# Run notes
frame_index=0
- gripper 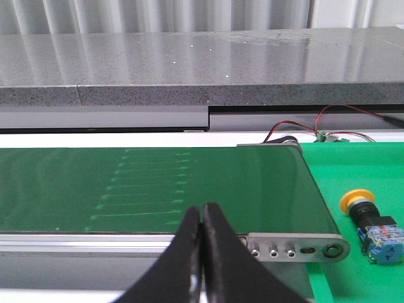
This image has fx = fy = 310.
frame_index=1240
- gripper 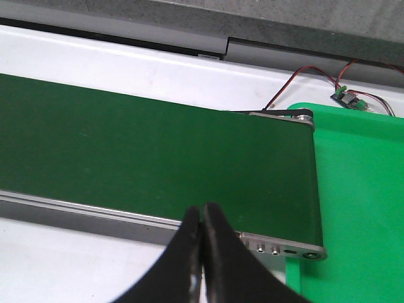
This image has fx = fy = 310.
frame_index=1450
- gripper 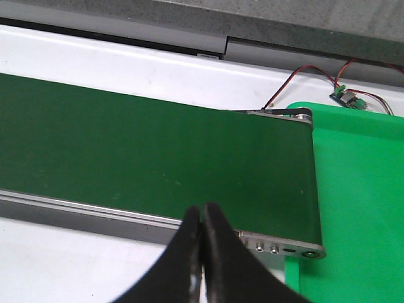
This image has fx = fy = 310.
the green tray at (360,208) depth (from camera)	37.9 centimetres
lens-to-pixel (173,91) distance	48.0 centimetres
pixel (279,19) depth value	45.8 centimetres
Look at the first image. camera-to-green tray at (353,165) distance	45.4 centimetres
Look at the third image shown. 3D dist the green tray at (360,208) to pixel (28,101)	40.9 centimetres
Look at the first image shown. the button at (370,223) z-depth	31.6 centimetres
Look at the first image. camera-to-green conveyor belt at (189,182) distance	32.2 centimetres
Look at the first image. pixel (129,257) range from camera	26.7 centimetres
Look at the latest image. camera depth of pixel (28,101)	35.4 centimetres
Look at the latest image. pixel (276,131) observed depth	36.0 centimetres
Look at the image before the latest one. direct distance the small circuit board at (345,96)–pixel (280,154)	22.1 centimetres
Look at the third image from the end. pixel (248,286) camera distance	6.5 centimetres
